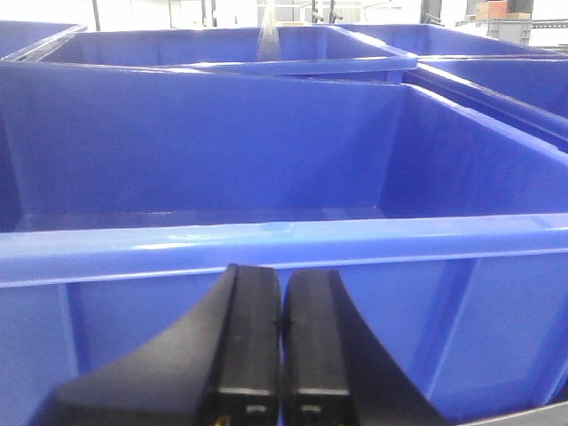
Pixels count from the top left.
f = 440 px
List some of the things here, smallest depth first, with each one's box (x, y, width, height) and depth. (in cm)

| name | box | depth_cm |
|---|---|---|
| blue plastic bin | [0, 62, 568, 364] | 22.3 |
| blue plastic bin | [404, 59, 164, 93] | 71.0 |
| blue plastic bin | [43, 26, 374, 49] | 83.2 |
| blue plastic bin | [341, 24, 220, 33] | 105.6 |

